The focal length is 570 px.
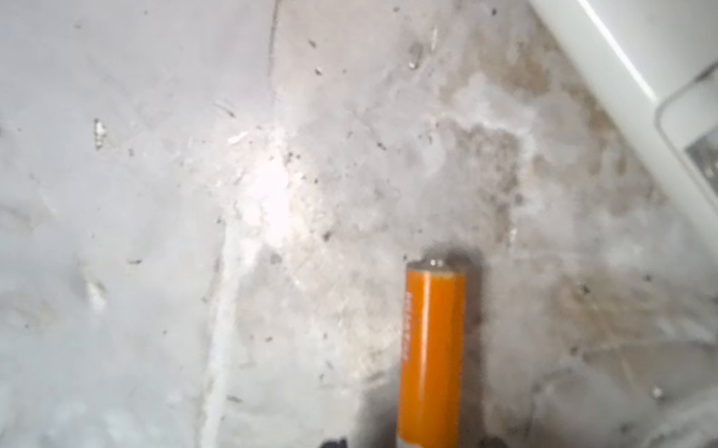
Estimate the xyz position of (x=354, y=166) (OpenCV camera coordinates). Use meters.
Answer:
(0.000, -0.010, 0.106)

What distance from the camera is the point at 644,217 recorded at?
9.1cm

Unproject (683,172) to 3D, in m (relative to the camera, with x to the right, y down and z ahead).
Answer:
(0.045, -0.007, 0.074)

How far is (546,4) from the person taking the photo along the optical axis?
0.255 ft

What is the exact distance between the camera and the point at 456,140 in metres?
0.10

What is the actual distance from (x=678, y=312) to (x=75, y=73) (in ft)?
0.41

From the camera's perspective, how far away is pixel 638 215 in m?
0.09

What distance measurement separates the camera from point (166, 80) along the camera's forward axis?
0.12 meters

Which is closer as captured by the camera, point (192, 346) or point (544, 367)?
point (544, 367)

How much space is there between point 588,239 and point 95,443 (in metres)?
0.10

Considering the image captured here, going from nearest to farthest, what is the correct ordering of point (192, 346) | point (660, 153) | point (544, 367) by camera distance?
point (660, 153) → point (544, 367) → point (192, 346)

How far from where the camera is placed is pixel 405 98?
0.333 feet

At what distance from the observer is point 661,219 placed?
0.09 meters

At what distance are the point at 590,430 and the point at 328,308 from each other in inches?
1.94

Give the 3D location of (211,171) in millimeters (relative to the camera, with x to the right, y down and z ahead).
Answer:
(-29, -10, 115)

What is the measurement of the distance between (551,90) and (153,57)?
0.258 ft

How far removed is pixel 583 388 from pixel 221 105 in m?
0.08

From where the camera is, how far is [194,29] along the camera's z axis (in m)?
0.11

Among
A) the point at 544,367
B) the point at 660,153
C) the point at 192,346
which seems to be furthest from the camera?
the point at 192,346

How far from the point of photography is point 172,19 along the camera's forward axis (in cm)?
11.5

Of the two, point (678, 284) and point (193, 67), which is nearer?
point (678, 284)

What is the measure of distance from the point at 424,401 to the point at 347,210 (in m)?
0.03

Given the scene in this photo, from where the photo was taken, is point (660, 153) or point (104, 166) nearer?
point (660, 153)
